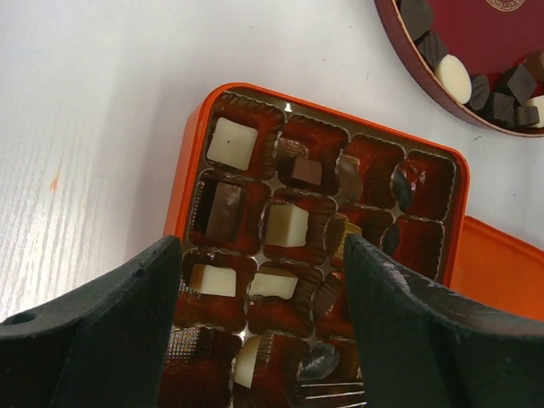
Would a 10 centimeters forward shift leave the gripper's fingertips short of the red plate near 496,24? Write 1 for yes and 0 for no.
1
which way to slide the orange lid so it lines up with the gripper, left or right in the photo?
left
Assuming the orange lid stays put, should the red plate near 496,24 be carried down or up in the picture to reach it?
down
